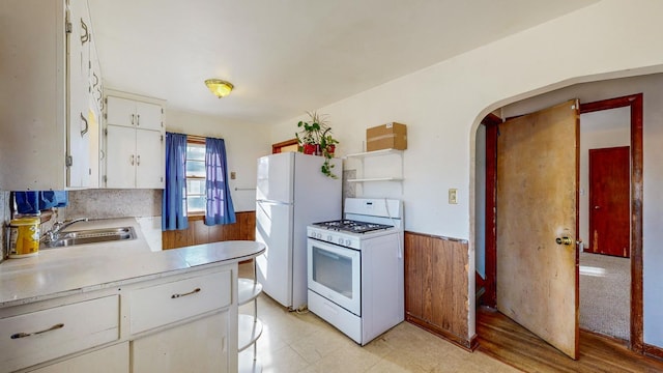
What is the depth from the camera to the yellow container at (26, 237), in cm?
147.8
